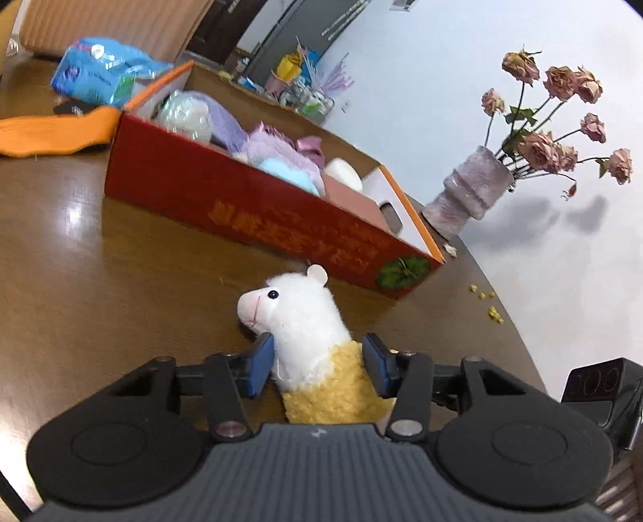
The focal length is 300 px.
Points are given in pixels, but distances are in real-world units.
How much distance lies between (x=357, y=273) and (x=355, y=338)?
0.223 ft

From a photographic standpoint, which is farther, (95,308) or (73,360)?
(95,308)

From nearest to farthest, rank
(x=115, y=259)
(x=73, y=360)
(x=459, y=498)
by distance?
1. (x=459, y=498)
2. (x=73, y=360)
3. (x=115, y=259)

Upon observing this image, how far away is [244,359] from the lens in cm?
10.4

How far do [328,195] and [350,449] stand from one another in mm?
302

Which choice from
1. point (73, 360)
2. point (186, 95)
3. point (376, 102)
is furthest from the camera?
point (376, 102)

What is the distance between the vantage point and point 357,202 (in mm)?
369

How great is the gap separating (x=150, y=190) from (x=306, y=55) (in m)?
2.44

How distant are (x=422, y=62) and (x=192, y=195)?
159.4cm

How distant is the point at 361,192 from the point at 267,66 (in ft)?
8.96

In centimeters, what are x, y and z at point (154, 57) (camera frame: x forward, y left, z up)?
(29.0, 22.9, 29.2)

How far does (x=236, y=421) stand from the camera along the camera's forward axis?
6.2 centimetres

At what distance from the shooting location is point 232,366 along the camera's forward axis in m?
0.10

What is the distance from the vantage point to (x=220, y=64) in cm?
341.8

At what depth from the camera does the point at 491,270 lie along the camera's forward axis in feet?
2.52

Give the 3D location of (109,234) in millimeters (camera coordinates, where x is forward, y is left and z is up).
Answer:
(165, 141, 23)

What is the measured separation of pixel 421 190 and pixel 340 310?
3.178ft

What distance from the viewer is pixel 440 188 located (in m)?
1.01

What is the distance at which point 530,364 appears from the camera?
0.56m

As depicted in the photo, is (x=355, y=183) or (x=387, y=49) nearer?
(x=355, y=183)

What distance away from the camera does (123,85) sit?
8.87 inches

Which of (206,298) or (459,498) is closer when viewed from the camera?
(459,498)

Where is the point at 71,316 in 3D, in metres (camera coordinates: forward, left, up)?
(0.118, 0.133, -0.026)
